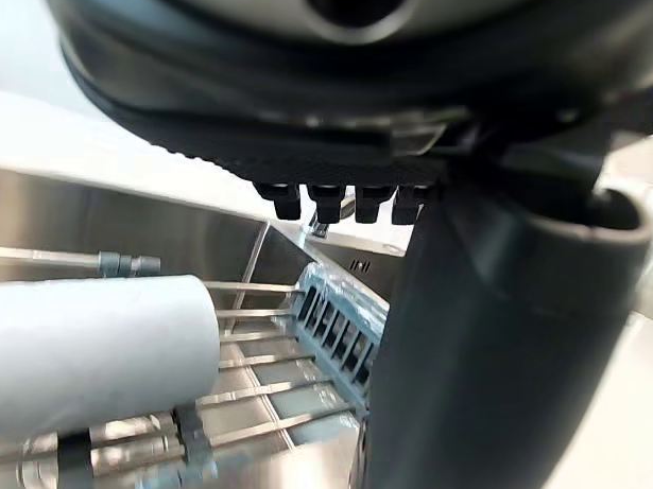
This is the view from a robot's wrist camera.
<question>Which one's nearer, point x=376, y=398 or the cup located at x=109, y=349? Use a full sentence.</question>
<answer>From the camera's viewpoint, the closer of point x=376, y=398 and the cup located at x=109, y=349 is point x=376, y=398.</answer>
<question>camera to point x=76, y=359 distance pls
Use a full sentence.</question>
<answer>In camera coordinates, point x=76, y=359 has a depth of 0.150 m.</answer>
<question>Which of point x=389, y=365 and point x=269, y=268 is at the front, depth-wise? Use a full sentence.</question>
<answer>Between point x=389, y=365 and point x=269, y=268, the lens is nearest to point x=389, y=365.</answer>
